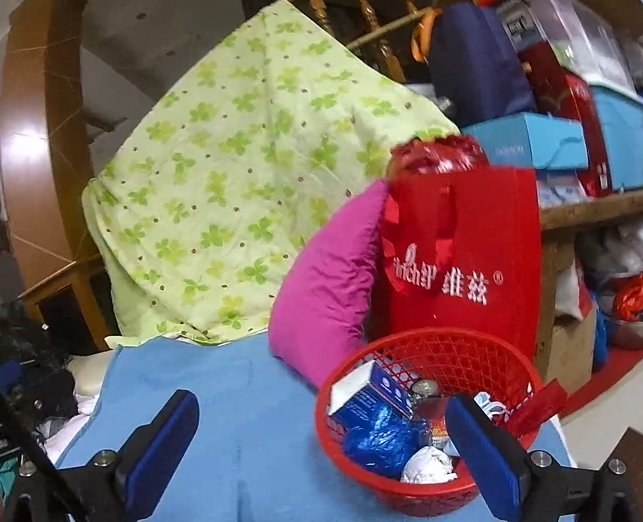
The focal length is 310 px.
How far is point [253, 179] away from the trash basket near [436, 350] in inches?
Approximately 39.7 inches.

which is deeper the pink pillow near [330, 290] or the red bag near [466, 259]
The more distant is the pink pillow.

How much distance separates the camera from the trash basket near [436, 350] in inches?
It's 15.0 inches away.

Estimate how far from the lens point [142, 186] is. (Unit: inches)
Estimated at 45.3 inches.

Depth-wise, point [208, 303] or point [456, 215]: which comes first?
That would be point [456, 215].

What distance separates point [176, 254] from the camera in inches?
It's roughly 45.3 inches from the lens.

